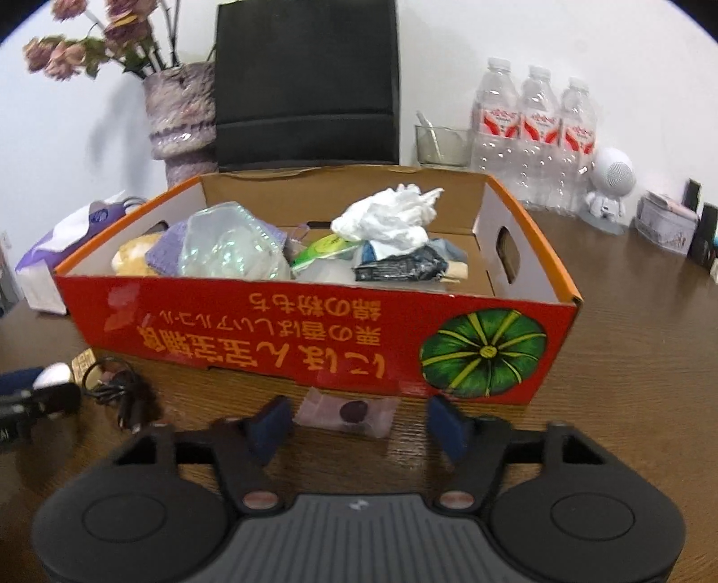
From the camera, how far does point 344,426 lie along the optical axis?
0.16 meters

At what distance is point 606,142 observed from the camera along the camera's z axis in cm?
37.6

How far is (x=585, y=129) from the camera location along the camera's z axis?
0.34 meters

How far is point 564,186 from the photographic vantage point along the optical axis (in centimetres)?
41.7

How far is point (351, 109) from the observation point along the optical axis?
0.35 metres

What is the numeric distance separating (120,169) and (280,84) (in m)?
0.50

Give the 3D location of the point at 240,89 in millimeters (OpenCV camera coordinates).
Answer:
(-165, -322, 353)

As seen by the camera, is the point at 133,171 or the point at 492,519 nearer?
the point at 492,519

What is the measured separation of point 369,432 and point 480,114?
0.44m

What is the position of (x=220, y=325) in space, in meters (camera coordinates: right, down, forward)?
(-0.072, 0.001, 0.161)

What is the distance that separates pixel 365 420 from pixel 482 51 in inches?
20.66

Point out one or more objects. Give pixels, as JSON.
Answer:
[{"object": "small clear wrapped candy", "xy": [348, 413]}, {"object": "glass", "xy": [442, 144]}]

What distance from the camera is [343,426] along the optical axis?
15.7 cm

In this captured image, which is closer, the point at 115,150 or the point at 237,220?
the point at 237,220

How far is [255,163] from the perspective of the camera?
0.42m

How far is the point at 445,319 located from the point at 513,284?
10.3cm

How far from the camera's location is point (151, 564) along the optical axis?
1.32 inches

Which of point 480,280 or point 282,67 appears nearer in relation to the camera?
point 480,280
